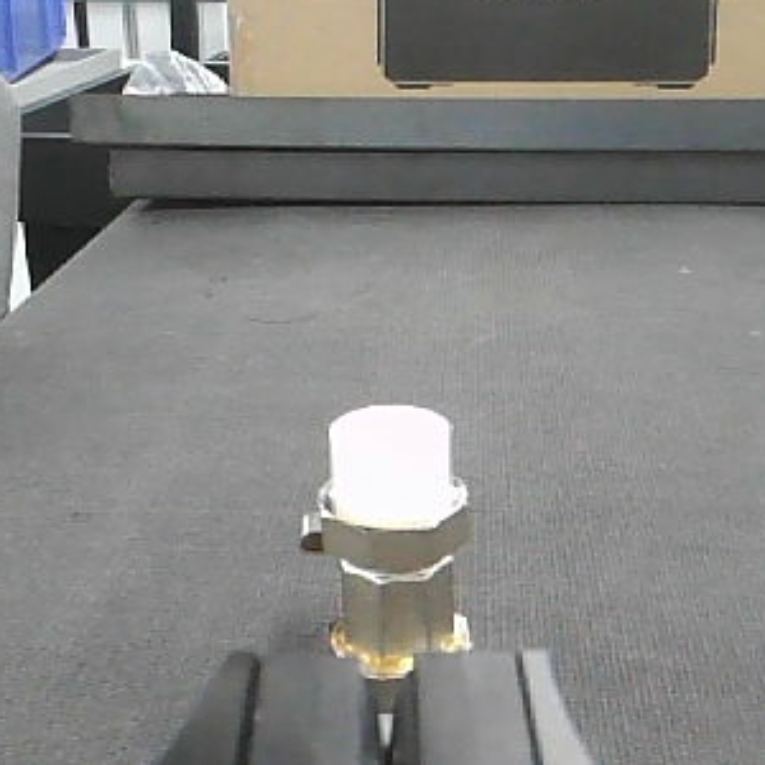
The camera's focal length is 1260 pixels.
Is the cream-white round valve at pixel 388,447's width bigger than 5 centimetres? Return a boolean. False
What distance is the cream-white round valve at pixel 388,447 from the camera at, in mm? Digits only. 326
